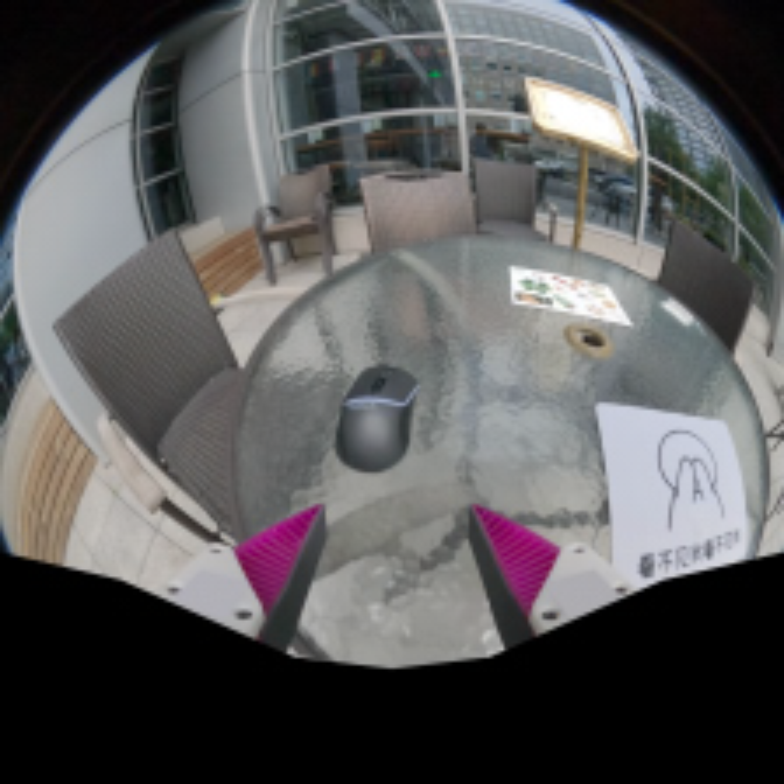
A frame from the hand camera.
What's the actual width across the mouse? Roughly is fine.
0.06 metres.
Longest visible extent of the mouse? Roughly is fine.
0.10 metres.
